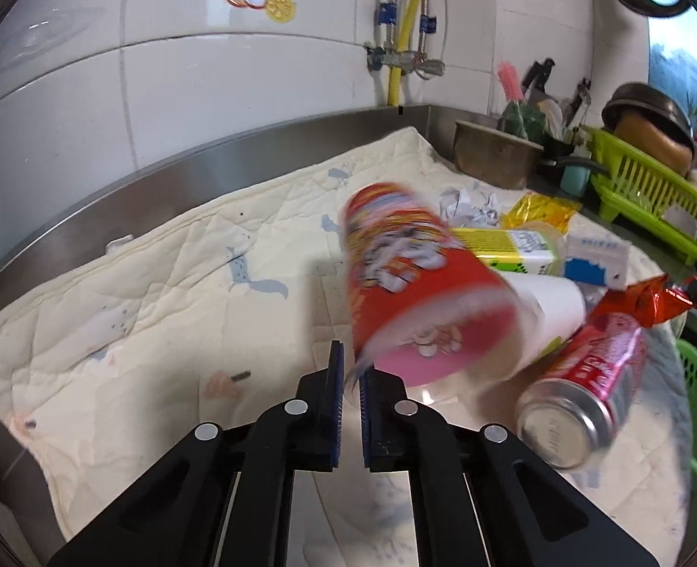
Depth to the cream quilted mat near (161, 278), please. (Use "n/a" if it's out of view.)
185 millimeters.

